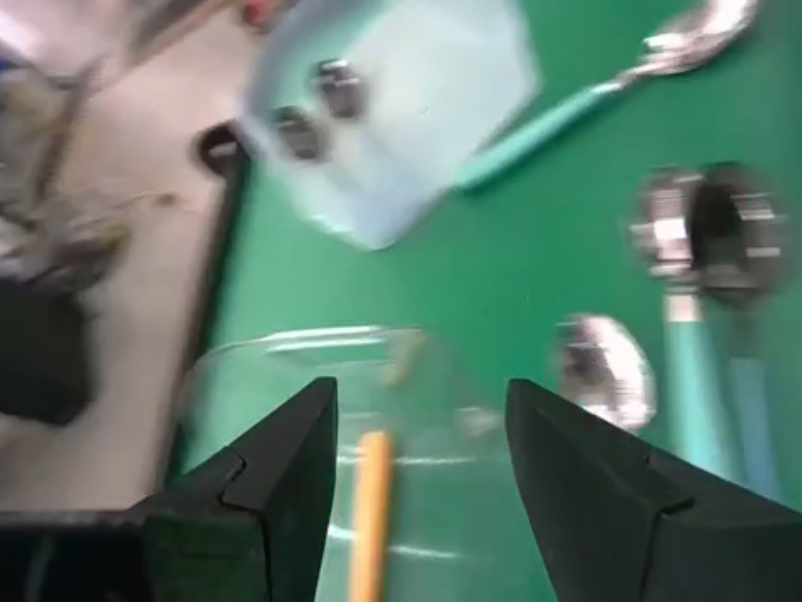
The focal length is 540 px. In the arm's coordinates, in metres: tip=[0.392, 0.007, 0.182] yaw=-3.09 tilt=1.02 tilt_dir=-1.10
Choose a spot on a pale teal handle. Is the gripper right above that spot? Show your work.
Pale teal handle: at (523, 141)
Going straight down, the gripper lands at: (630, 525)
Error right in the picture ≈ -0.006 m
Error up in the picture ≈ 0.230 m
Picture right, in the arm's axes = (cos(yaw), sin(yaw)) = (cos(-3.09), sin(-3.09)) = (-0.999, -0.052)
Picture up, in the arm's axes = (-sin(yaw), cos(yaw)) = (0.052, -0.999)
Move = error right × picture right + error up × picture up = -0.006 × (-0.999, -0.052) + 0.230 × (0.052, -0.999) = (0.018, -0.229) m
Goal = tip + move = (0.392, 0.007) + (0.018, -0.229) = (0.410, -0.222) m
Length of the move = √(0.018² + (-0.229)²) = 0.230 m
Lined up (within 0.02 m)? 0.230 ≥ 0.02, so no
